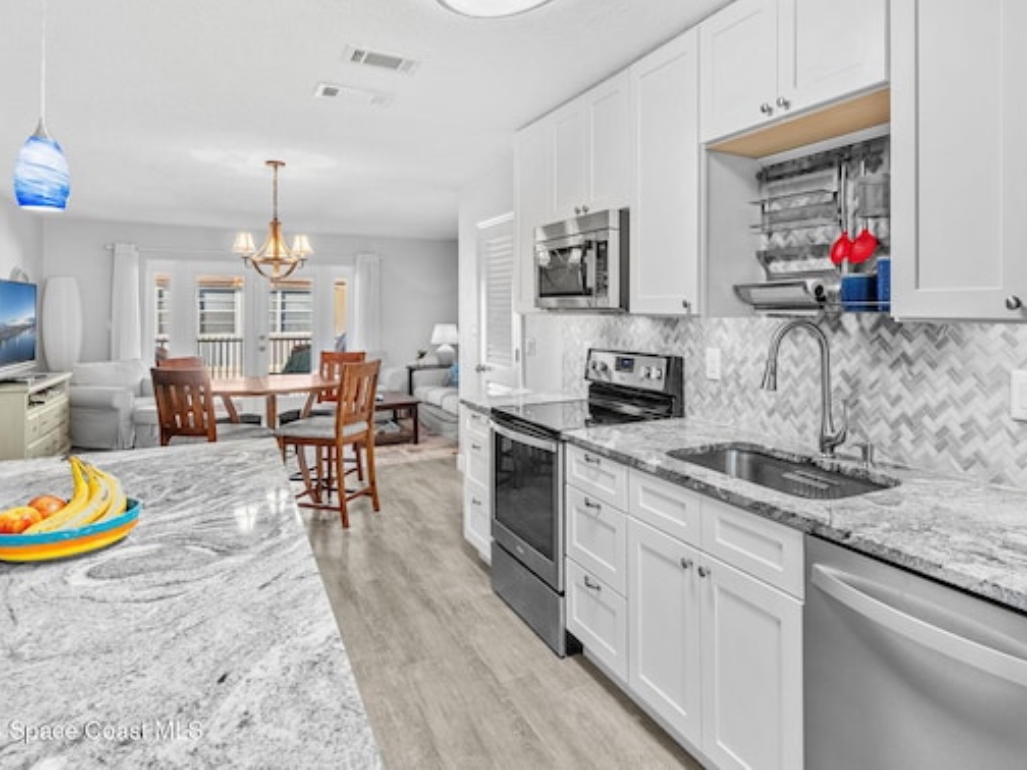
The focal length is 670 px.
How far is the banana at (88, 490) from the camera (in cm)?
140.2
